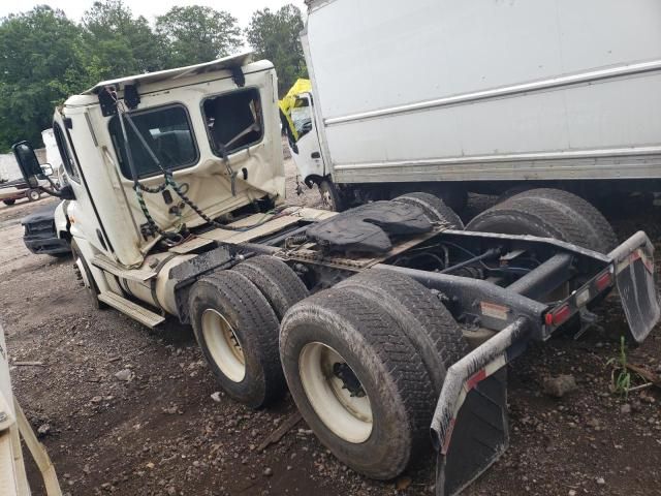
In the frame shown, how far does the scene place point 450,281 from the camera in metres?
3.01

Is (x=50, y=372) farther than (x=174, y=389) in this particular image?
Yes

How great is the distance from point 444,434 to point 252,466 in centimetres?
152

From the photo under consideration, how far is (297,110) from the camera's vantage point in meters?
9.47

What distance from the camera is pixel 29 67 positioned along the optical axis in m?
40.3

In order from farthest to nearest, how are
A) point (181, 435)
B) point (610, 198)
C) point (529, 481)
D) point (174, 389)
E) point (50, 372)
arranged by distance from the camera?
1. point (610, 198)
2. point (50, 372)
3. point (174, 389)
4. point (181, 435)
5. point (529, 481)

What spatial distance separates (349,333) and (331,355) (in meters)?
0.48

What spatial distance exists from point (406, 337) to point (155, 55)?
55.2m

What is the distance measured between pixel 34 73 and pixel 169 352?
42673 millimetres

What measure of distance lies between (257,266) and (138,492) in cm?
165

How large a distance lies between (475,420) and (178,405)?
255 cm

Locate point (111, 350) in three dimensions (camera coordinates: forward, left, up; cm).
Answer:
(540, 229, -107)

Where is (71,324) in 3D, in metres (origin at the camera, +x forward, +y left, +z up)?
(6.43, 3.22, -0.96)

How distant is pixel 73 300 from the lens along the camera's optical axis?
7590mm

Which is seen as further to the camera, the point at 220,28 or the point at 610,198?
the point at 220,28

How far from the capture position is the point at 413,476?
280cm

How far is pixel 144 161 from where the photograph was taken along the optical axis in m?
5.04

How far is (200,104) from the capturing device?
523 cm

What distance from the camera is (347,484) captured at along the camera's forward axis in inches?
113

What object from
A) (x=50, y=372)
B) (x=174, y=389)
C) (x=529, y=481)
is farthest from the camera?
(x=50, y=372)

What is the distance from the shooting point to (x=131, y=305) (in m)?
5.50

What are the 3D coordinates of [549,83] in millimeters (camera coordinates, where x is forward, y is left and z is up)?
(4895, -2080, 1562)
